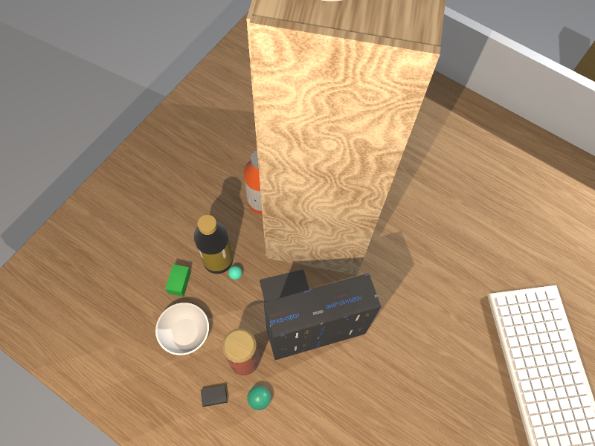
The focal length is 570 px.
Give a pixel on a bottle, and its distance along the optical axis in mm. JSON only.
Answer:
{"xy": [213, 244], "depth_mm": 947}

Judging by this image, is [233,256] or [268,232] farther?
[233,256]

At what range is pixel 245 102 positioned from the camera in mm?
1221

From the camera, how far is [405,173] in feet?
3.806

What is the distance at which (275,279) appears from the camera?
3.483 feet

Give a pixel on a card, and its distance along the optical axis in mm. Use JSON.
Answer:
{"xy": [283, 285], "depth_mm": 1057}

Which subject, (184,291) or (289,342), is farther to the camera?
(184,291)

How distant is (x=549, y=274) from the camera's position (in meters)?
1.079

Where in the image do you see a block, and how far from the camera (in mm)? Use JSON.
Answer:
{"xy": [178, 280], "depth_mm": 1026}

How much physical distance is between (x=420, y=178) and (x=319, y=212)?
384 mm

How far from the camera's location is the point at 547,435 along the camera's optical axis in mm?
946

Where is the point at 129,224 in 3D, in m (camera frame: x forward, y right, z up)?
(1.100, -0.326, -0.004)

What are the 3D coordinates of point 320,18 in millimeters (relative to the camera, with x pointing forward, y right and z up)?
(519, 21, 187)

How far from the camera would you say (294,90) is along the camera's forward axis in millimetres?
592

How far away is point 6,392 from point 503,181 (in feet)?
5.053

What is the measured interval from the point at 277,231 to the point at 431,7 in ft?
1.639

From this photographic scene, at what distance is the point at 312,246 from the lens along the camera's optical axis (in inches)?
38.54

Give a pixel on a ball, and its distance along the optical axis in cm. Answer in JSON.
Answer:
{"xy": [259, 398], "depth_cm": 93.7}

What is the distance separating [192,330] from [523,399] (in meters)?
0.587

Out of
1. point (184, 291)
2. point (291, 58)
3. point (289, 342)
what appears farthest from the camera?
point (184, 291)

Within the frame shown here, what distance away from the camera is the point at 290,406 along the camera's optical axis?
38.23 inches
